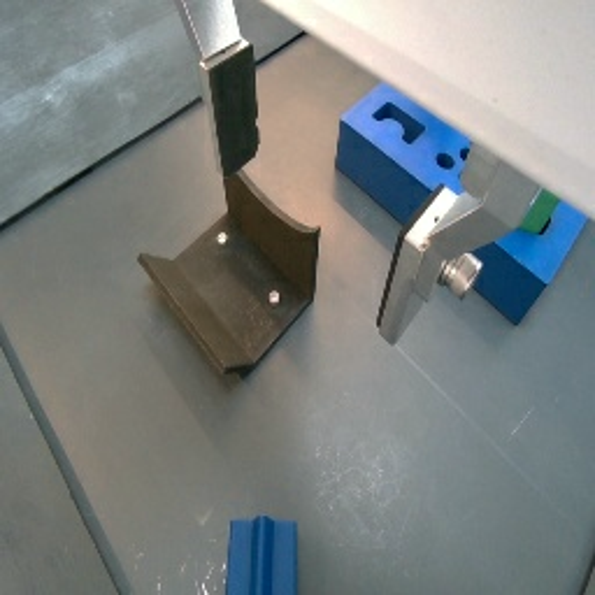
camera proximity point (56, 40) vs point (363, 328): point (363, 328)
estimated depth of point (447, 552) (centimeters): 25
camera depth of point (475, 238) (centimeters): 10
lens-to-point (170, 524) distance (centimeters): 26
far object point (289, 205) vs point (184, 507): point (289, 205)
